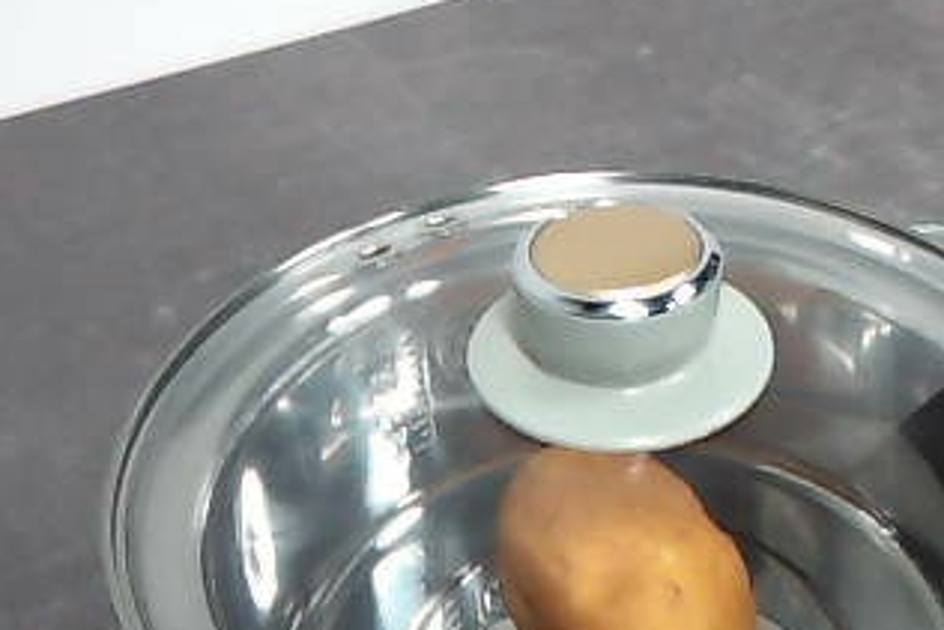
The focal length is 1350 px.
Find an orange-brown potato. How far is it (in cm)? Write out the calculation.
Pixel: (622, 571)
Endpoints: (499, 553), (754, 603)
Apparent size = √((754 − 499)² + (603 − 553)²) = 260 px
Real size ≈ 6.9 cm
Depth = focal length × real size ÷ apparent size = 1350 × 6.9 ÷ 260 = 35.8 cm
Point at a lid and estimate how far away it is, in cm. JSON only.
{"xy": [921, 494], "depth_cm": 39.6}
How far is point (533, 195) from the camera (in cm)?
40.4
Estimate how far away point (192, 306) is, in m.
0.611
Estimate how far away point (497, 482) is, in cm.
42.5
